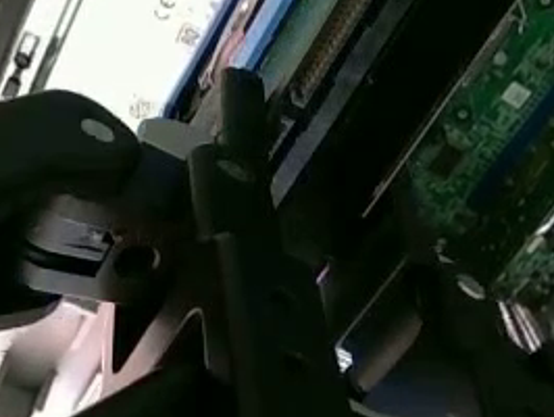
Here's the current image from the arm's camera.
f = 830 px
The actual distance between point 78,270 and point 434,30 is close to 2.5 inches.
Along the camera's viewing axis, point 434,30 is 5.0 inches out.
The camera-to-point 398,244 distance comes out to 5.2 inches.
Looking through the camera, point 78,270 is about 4.3 inches away.
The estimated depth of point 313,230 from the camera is 5.5 inches.
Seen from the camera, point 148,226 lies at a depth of 4.3 inches.
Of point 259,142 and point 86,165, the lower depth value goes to point 86,165.
